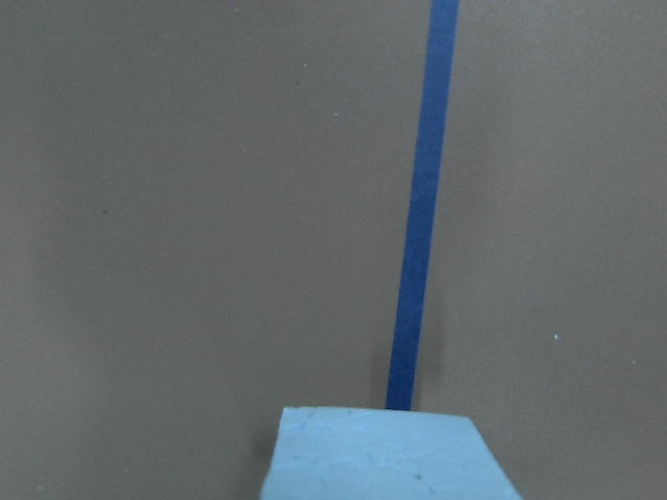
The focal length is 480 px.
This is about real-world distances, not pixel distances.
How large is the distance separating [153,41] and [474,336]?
0.535 feet

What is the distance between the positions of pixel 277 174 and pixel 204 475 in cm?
12.1

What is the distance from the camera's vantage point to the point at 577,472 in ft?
0.610

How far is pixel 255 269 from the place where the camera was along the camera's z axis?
0.183m

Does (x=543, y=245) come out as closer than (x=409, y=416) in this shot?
No

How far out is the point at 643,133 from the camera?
0.577 ft

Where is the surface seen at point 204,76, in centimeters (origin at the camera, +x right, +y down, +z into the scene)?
(-4.8, -6.4, 17.8)

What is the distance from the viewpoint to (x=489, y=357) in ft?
0.602

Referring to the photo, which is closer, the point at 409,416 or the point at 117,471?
the point at 409,416

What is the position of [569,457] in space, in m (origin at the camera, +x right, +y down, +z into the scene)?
(0.091, 0.081, 0.186)

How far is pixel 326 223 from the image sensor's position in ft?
0.594

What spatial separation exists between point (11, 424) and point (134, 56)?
151mm

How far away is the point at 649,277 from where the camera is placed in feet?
0.590

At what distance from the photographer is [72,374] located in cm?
18.7

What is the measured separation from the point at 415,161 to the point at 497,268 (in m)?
0.051

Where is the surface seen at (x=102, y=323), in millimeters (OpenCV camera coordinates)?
(-89, 29, 185)

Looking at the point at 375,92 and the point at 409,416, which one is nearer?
the point at 409,416

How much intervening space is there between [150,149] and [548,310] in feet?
0.530

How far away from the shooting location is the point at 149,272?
0.184 meters

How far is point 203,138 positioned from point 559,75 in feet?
0.435

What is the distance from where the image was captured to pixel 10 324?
186mm
